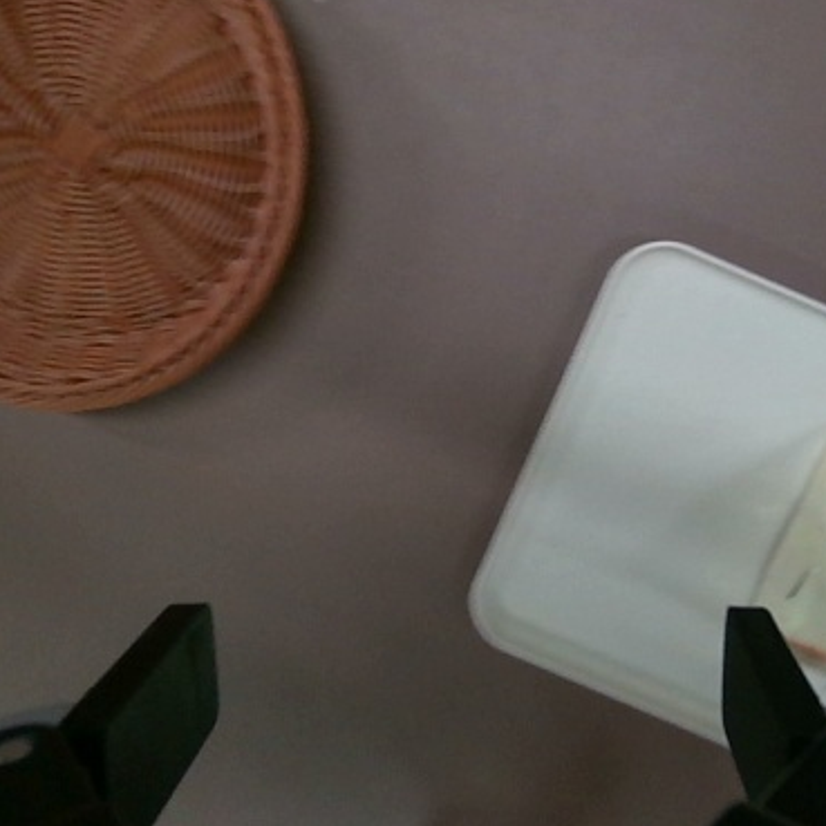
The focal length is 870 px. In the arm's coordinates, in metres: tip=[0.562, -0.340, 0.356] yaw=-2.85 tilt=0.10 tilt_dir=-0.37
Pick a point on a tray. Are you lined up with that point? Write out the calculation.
Tray: pixel (710, 381)
Spot straight below the gripper: (564, 364)
Offset right in the picture ≈ 0.085 m
Offset up in the picture ≈ -0.010 m
Picture right, in the arm's axes = (cos(yaw), sin(yaw)) = (cos(-2.85), sin(-2.85)) = (-0.958, -0.287)
Picture up, in the arm's axes = (-sin(yaw), cos(yaw)) = (0.287, -0.958)
Move = offset right × picture right + offset up × picture up = 0.085 × (-0.958, -0.287) + (-0.010) × (0.287, -0.958) = (-0.084, -0.015) m
Goal = tip + move = (0.562, -0.340) + (-0.084, -0.015) = (0.478, -0.355) m
Length of the move = √((-0.084)² + (-0.015)²) = 0.085 m
Lined up (within 0.02 m)? 0.085 ≥ 0.02, so no
